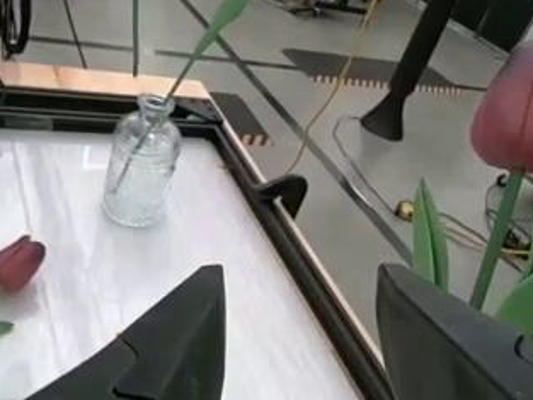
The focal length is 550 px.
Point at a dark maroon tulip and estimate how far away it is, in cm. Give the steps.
Position in the image: (527, 123)
Endpoints: (526, 43), (526, 169)
Apparent span = 169 - 43 = 126 px
Physical span ≈ 4.2 cm
Depth = focal length * physical span / apparent span = 550 * 4.2 / 126 = 18.3 cm
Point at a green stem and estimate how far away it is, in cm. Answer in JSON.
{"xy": [516, 176], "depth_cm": 18.3}
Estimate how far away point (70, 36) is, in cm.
310.7
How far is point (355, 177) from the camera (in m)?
2.656
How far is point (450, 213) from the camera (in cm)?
263.7
